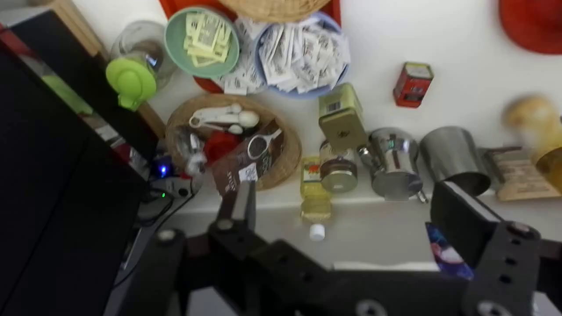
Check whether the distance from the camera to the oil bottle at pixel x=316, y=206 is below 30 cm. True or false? false
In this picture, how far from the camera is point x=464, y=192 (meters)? 0.144 m
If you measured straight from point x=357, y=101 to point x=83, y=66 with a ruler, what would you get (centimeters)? 43.9 cm
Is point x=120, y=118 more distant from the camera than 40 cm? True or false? true
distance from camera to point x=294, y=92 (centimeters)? 50.3 cm
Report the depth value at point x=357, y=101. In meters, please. 0.556 m
